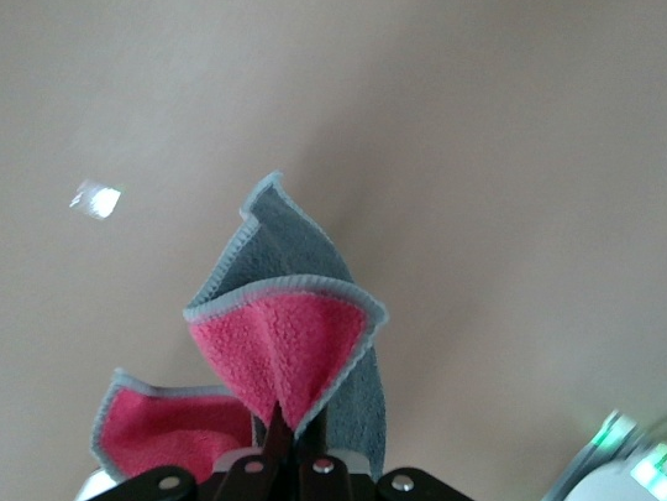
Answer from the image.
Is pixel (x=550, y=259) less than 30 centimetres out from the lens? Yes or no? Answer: No
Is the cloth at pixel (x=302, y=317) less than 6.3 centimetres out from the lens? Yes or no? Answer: No
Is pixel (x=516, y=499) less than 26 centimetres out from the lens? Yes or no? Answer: No
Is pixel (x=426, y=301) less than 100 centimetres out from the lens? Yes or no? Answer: Yes
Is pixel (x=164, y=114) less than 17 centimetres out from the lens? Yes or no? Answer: No
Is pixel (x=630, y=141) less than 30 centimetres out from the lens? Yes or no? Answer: No
